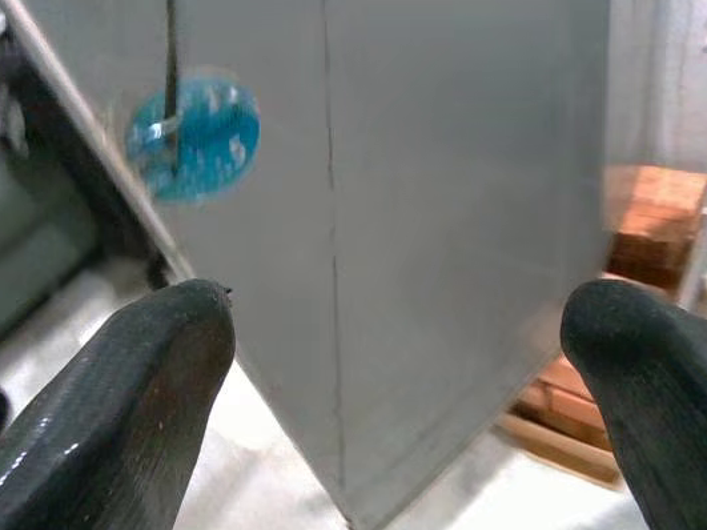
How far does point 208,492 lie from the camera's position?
0.930 m

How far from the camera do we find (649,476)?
7.6 centimetres

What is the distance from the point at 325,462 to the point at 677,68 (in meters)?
0.767

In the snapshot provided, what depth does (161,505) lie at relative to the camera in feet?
0.245

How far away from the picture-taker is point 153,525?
0.238ft

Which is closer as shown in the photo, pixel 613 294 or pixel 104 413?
pixel 104 413

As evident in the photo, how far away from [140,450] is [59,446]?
0.034 feet

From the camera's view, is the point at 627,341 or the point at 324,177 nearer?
the point at 627,341

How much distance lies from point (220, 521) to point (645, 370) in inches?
37.11

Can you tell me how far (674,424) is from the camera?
71 millimetres

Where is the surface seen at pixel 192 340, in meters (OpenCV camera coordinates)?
(-0.024, 0.011, 0.080)

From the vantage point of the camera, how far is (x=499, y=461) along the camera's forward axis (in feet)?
2.695

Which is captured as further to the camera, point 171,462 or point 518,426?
point 518,426

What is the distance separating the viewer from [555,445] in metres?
0.781

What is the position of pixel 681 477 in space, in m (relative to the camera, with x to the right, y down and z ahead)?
(0.044, 0.028, 0.069)

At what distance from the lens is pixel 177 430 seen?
78 millimetres

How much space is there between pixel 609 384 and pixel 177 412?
6.8cm

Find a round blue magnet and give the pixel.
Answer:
(193, 139)
